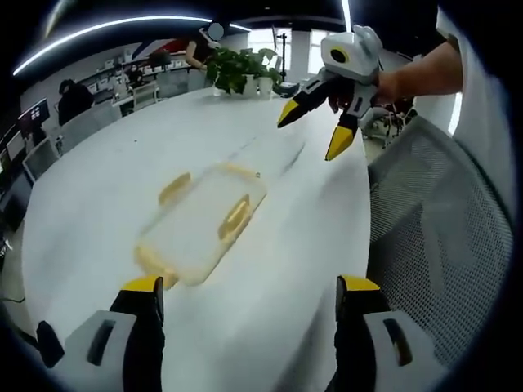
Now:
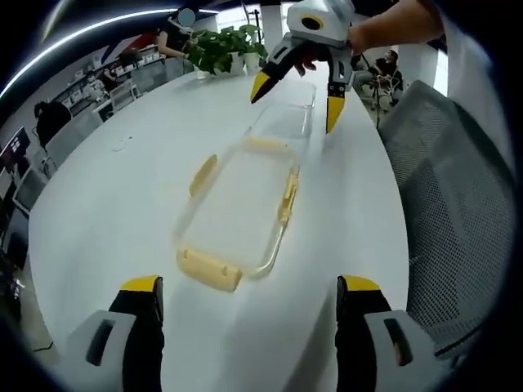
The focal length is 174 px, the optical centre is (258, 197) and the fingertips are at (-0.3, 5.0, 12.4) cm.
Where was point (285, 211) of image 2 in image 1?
[229, 233]
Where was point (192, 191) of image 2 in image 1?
[161, 201]
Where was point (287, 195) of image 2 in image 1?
[230, 220]
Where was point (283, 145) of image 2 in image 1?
[256, 174]
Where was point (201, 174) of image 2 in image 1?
[171, 187]
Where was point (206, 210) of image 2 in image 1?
[169, 219]
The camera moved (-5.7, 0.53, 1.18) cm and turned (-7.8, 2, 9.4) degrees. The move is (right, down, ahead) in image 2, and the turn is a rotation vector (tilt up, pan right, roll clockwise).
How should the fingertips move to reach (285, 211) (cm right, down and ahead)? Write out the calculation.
In image 1: (229, 233)
Lens distortion: small
With the camera's turn undone = (229, 233) rotated by (7.8, -2, -9.4) degrees = (228, 214)
Disparity in x = 228 - 285 = -57 px
Pixels from centre = 228 - 258 = -30 px
Depth = (focal length × move right - pixels from centre × move ahead) / disparity = (174 × (-5.7) - (-30) × 1.18) / (-57) = (-991.8 - (-35.4)) / (-57) = -956.4 / (-57) = 16.8 cm
Right of the camera = (x - centre x) × depth / focal length = (285 - 258) × 16.8 / 174 = 2.6 cm
Down from the camera = (y - centre y) × depth / focal length = (211 - 197) × 16.8 / 174 = 1.4 cm
Offset = (right, down, depth) - fingertips = (2.6, 1.4, 16.8) - (-0.3, 5.0, 12.4) = (2.9, -3.6, 4.4) cm
If I closed now, would that point be between the fingertips? no
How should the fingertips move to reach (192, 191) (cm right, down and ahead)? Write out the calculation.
In image 1: (161, 201)
Lens distortion: too large to triangulate
Depth ≈ 17.6 cm
Right of the camera ≈ -7.1 cm
Down from the camera ≈ -0.7 cm
Offset = (right, down, depth) - fingertips = (-7.1, -0.7, 17.6) - (-0.3, 5.0, 12.4) = (-6.8, -5.7, 5.2) cm
If I closed now, would that point be between the fingertips? no
